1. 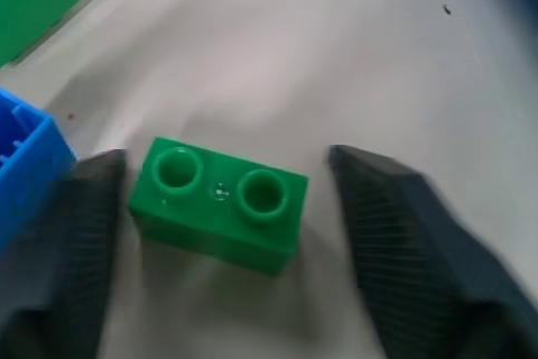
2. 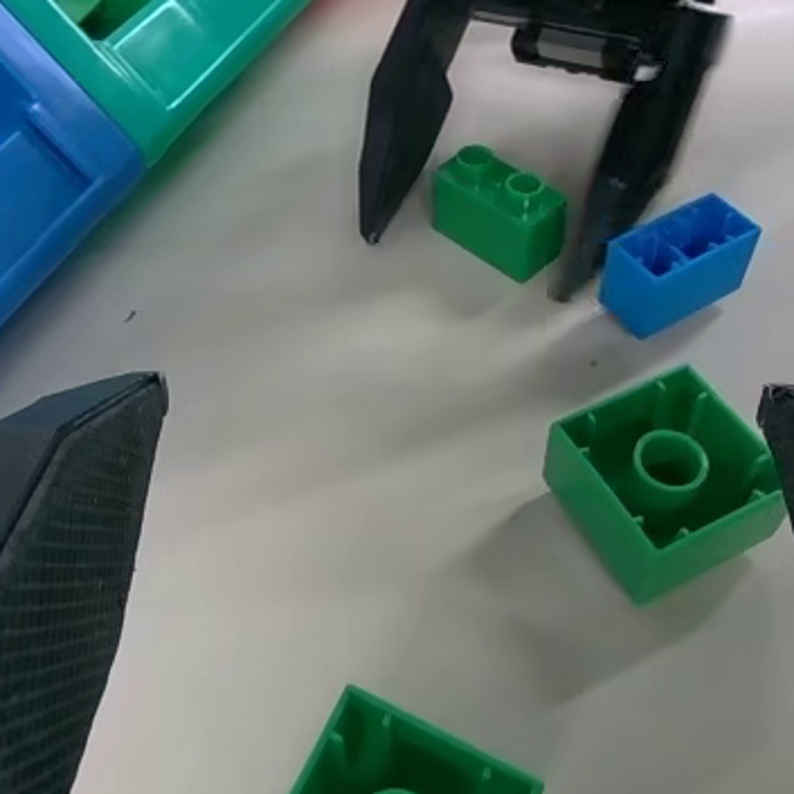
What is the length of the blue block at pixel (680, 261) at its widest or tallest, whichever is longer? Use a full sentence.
The real-world length of the blue block at pixel (680, 261) comes to approximately 3.8 cm.
